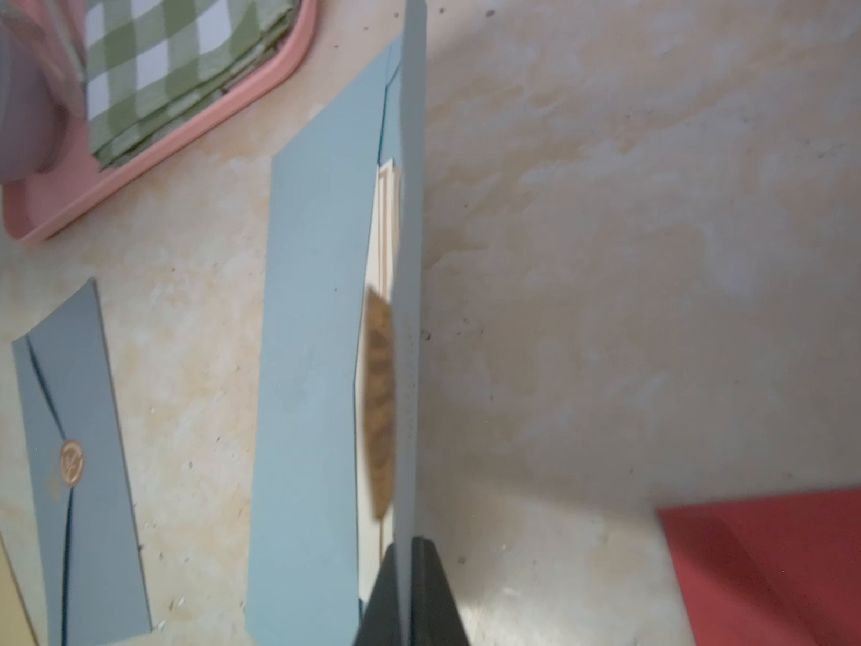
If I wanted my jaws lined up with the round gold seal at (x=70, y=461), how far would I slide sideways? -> Approximately 0.237 m left.
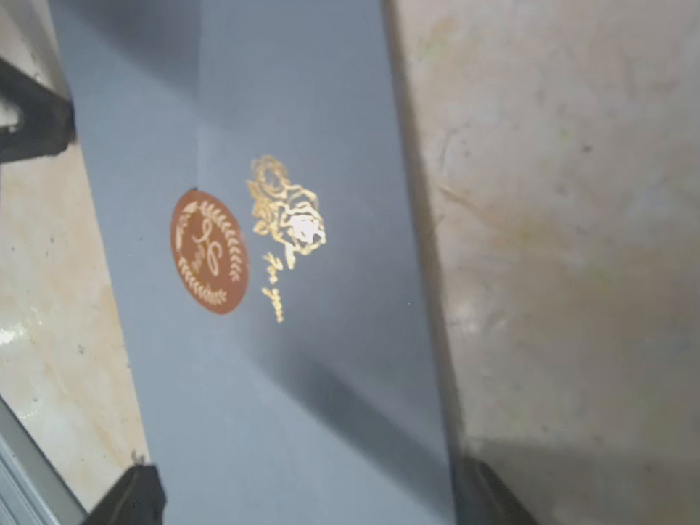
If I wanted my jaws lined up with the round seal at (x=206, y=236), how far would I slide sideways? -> Approximately 0.027 m left.
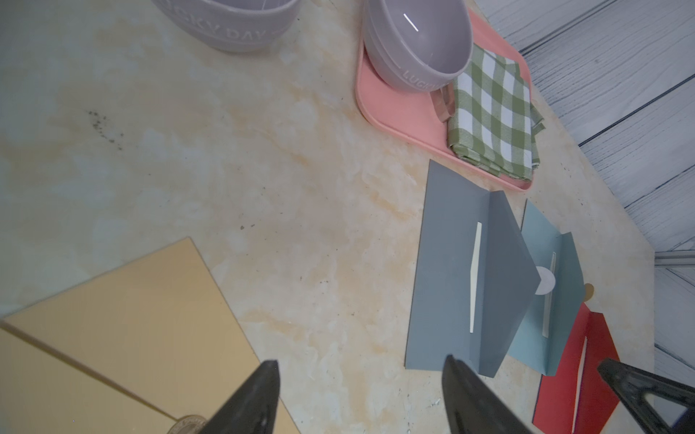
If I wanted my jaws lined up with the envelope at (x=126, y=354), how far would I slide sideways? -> Approximately 0.142 m left.
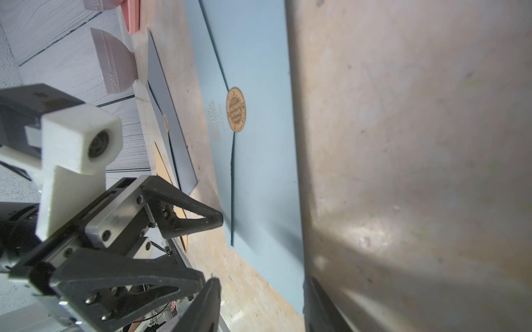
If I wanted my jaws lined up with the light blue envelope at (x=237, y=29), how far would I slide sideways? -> Approximately 0.014 m left.
